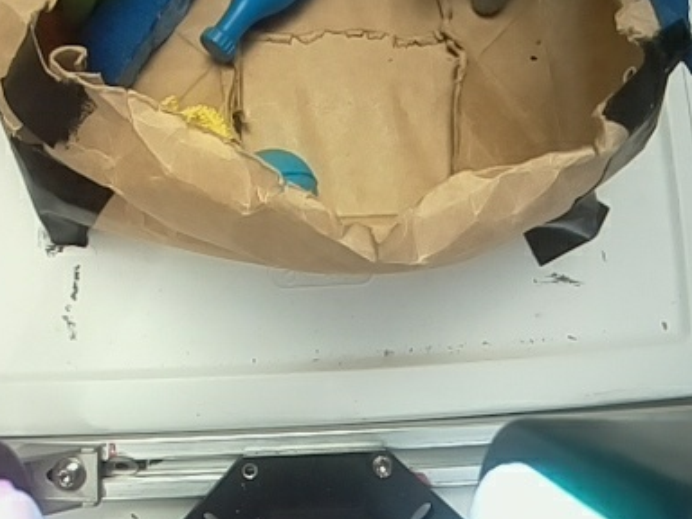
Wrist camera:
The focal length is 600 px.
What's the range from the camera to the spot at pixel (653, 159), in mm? ~316 millimeters
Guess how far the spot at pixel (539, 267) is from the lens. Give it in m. ~0.300 meters
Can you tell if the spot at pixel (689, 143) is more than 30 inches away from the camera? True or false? false
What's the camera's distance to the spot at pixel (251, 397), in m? ~0.273 meters
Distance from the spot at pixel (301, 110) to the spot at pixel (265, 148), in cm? ~3.6 centimeters
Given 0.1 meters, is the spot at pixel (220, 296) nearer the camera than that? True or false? false
